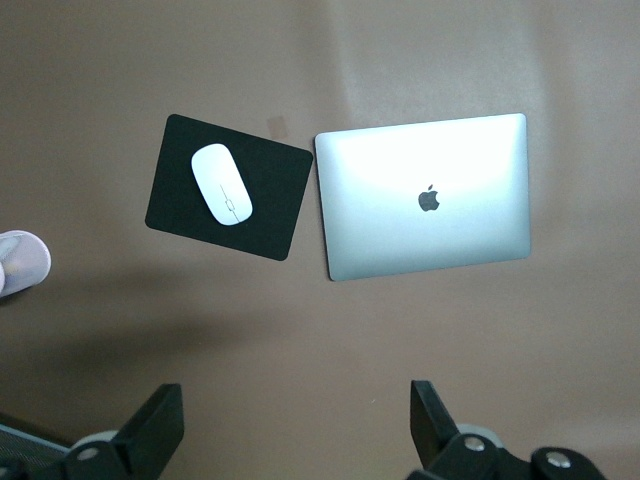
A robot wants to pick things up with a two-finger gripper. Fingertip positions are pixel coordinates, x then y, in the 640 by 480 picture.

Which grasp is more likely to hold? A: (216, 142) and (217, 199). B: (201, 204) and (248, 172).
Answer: B

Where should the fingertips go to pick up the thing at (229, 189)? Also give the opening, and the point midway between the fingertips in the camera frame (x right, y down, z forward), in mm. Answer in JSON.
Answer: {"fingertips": [[198, 196], [249, 175]], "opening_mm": 76, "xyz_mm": [-138, -81, 536]}

